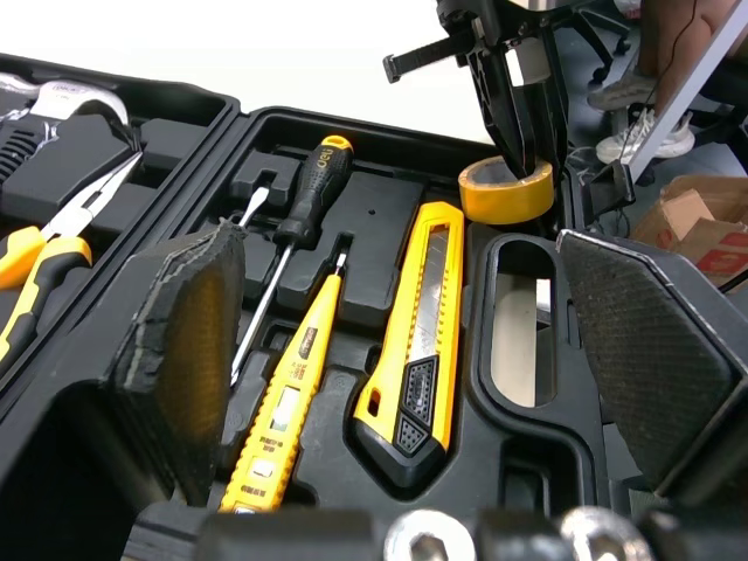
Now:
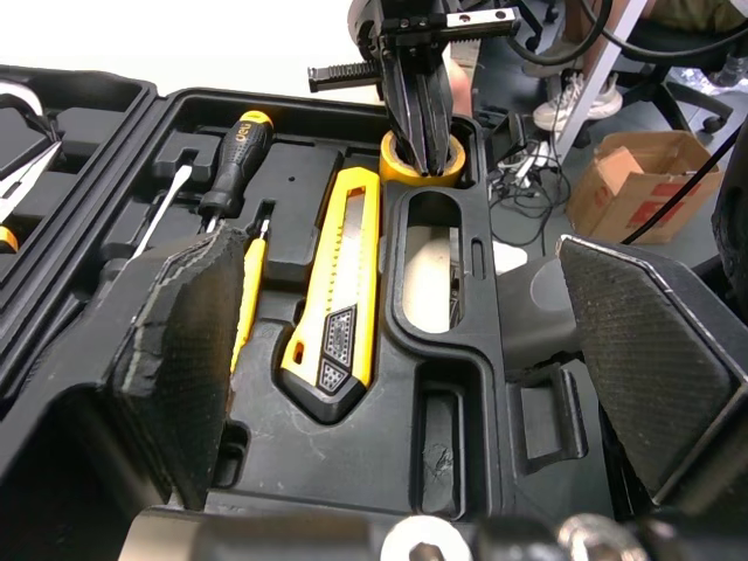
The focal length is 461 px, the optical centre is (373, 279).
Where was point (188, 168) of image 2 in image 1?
[265, 191]
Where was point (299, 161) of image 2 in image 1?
[380, 193]
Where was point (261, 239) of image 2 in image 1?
[336, 274]
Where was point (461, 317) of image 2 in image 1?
[554, 392]
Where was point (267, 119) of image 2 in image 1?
[348, 145]
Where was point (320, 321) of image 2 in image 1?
[399, 371]
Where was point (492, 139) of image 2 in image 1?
[591, 187]
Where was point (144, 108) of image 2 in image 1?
[226, 124]
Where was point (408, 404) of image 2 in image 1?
[491, 486]
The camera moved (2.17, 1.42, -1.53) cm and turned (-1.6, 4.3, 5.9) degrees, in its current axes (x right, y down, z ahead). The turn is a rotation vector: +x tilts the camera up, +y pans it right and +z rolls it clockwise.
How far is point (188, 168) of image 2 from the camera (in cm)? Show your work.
Same point in image 1: (265, 191)
Lens distortion: small
Without the rotation = (265, 191) rotated by (1.6, -4.3, -5.9) degrees = (218, 189)
Disparity in x = 218 - 188 = 30 px
Pixels from centre = 218 - 373 = -155 px
Depth = (focal length × move right - pixels from centre × move ahead) / disparity = (461 × 2.17 - (-155) × (-1.53)) / 30 = (1000.37 - 237.15) / 30 = 763.22 / 30 = 25.4 cm
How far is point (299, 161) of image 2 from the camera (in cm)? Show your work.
Same point in image 1: (380, 193)
Lens distortion: small
Without the rotation = (380, 193) rotated by (1.6, -4.3, -5.9) degrees = (336, 181)
Disparity in x = 336 - 299 = 37 px
Pixels from centre = 336 - 373 = -37 px
Depth = (focal length × move right - pixels from centre × move ahead) / disparity = (461 × 2.17 - (-37) × (-1.53)) / 37 = (1000.37 - 56.61) / 37 = 943.76 / 37 = 25.5 cm
